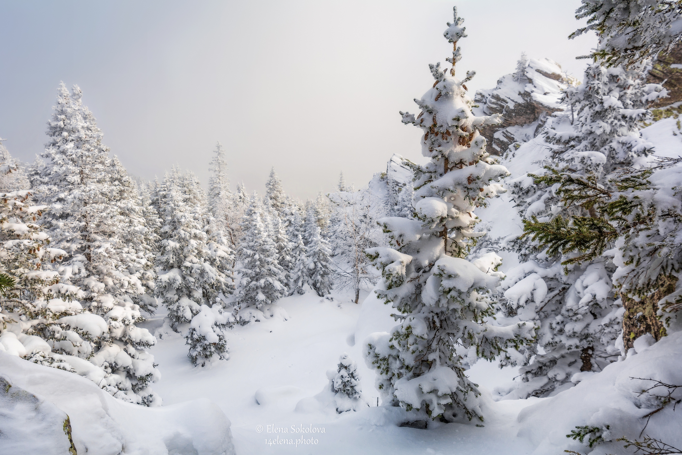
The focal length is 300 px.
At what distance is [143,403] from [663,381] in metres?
14.7

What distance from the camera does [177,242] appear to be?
21.6 m

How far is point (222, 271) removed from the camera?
28172 mm

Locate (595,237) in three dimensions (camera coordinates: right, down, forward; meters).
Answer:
(3.19, 0.13, 3.74)

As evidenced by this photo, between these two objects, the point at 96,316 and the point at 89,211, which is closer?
the point at 96,316

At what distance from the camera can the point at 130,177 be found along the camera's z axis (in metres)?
25.4

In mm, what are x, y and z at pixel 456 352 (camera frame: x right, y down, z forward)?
(2615, 2824, 6781)

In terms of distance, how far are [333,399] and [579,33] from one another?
13.2 metres

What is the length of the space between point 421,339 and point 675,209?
4.50m

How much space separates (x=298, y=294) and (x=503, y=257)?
1915 cm

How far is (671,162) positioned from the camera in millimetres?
4410

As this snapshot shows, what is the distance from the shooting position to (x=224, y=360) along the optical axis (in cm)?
1919

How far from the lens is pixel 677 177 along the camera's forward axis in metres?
3.41

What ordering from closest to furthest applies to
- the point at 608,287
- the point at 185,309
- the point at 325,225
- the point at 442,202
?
the point at 442,202 < the point at 608,287 < the point at 185,309 < the point at 325,225

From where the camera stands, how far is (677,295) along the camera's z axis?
3893 mm

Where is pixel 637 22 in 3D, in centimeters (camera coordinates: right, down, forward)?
(351, -242, 354)

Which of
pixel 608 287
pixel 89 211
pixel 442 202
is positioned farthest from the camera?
pixel 89 211

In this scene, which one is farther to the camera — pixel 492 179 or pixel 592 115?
pixel 592 115

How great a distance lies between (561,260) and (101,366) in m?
16.1

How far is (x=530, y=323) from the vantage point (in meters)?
6.11

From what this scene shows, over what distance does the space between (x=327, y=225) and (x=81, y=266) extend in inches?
1527

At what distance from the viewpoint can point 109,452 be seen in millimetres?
3703
